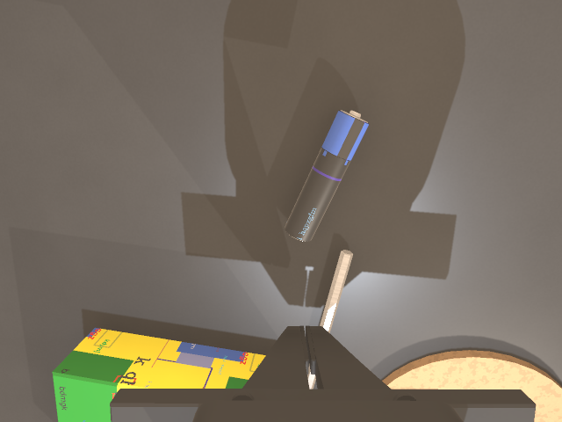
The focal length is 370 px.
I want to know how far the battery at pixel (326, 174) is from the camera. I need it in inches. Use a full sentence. The distance between the lens and the battery at pixel (326, 174) is 4.6 inches.
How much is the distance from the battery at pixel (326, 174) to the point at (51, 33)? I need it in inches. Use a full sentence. Going straight from the battery at pixel (326, 174) to the point at (51, 33) covers 4.1 inches.
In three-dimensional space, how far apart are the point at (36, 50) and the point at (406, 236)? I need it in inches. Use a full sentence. The distance separating the point at (36, 50) and the point at (406, 236) is roughly 5.6 inches.
